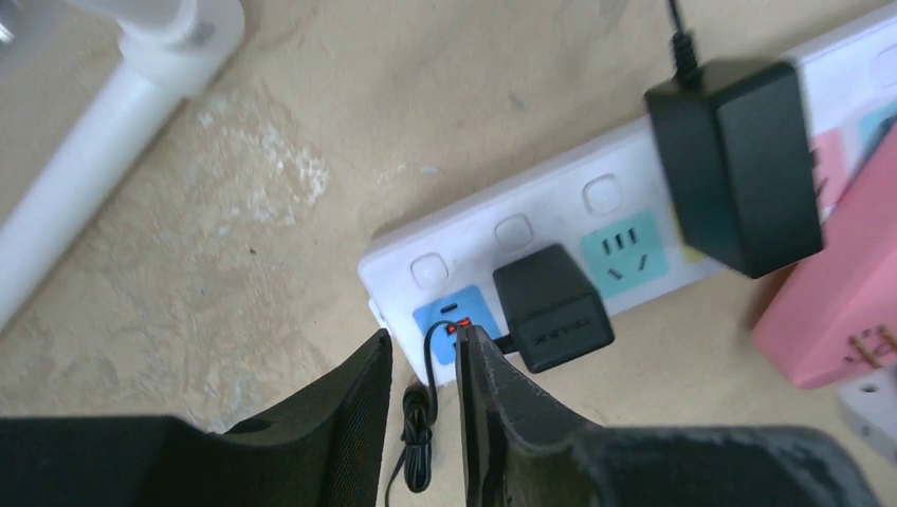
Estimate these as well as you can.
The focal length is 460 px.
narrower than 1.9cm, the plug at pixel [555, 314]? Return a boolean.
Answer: false
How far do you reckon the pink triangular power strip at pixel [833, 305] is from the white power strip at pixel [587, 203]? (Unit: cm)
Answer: roughly 11.2cm
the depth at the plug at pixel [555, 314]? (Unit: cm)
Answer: roughly 16.8cm
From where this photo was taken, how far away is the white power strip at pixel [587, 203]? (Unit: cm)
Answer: roughly 20.1cm
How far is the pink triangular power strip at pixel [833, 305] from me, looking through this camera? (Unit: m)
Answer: roughly 0.191m
